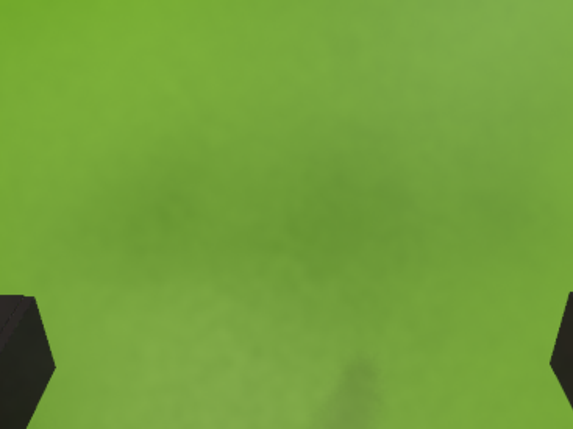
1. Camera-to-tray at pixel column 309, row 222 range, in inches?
6.3 inches
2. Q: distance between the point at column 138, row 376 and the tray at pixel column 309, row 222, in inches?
2.5 inches
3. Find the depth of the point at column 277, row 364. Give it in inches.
6.5 inches
